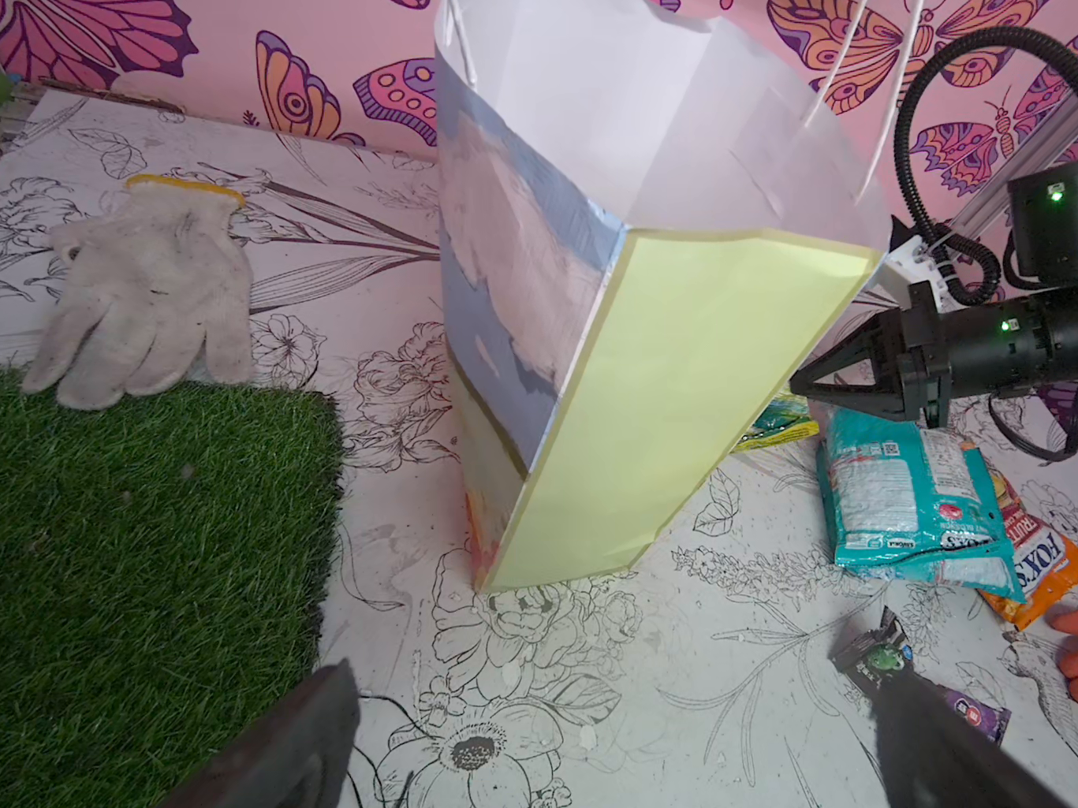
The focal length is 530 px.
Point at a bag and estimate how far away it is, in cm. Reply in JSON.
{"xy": [639, 344], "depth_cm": 20.2}
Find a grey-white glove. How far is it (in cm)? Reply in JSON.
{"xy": [161, 278], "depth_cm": 37.9}
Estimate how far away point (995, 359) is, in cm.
33.9
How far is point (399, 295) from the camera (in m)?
0.46
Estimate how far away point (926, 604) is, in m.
0.46
